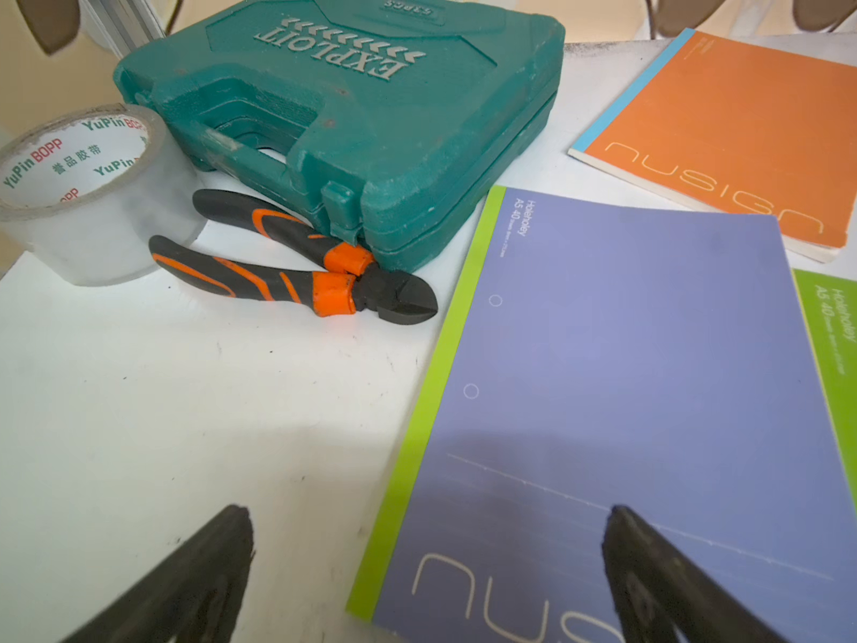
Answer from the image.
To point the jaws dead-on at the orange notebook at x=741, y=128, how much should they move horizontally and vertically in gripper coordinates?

right: 0.214 metres, up: 0.088 metres

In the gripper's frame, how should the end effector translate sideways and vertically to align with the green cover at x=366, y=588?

left: 0.021 metres, down: 0.042 metres

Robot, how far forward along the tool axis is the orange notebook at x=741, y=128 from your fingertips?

0.211 metres

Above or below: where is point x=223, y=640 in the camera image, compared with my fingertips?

below

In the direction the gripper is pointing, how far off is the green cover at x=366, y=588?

0.007 metres

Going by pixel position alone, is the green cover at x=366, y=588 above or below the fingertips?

below

